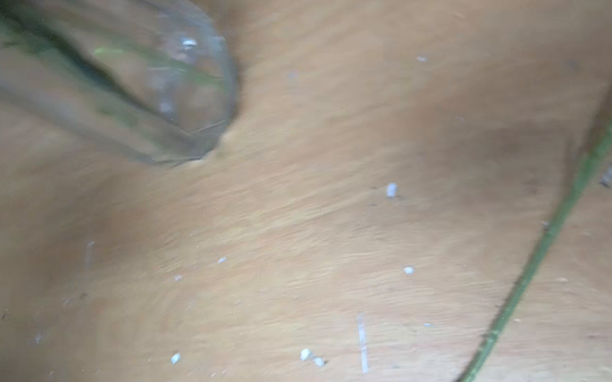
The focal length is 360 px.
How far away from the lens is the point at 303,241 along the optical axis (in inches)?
9.37

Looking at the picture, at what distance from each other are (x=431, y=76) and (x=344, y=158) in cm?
7.0

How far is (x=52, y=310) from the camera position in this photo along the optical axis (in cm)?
39.1

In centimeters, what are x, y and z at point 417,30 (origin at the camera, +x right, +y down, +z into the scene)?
(6.9, -8.9, 21.3)

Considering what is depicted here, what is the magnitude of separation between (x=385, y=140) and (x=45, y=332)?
382 millimetres

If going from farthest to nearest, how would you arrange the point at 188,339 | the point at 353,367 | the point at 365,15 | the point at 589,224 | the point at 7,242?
the point at 7,242, the point at 188,339, the point at 365,15, the point at 353,367, the point at 589,224

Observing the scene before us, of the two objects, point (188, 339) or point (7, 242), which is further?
point (7, 242)

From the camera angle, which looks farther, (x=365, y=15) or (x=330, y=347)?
(x=365, y=15)

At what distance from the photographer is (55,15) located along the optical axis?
21.8 centimetres

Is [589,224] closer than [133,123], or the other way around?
[589,224]

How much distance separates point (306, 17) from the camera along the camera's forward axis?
0.263m

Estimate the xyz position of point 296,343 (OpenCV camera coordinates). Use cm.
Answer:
(-0.5, 9.3, 23.0)

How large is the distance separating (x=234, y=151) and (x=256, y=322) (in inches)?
4.66

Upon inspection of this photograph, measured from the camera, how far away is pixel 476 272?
17.3 centimetres

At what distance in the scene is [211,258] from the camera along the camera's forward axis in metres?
0.282

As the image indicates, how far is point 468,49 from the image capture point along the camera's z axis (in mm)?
193

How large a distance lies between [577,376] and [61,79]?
0.990 feet

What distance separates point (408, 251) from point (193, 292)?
0.175 metres

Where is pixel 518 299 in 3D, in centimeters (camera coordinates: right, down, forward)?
(10.6, 5.1, 15.8)

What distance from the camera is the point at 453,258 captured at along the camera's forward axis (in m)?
0.181

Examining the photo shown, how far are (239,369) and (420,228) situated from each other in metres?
0.160

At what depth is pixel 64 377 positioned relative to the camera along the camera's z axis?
14.37 inches

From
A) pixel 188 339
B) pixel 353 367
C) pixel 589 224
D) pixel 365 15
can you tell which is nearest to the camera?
pixel 589 224
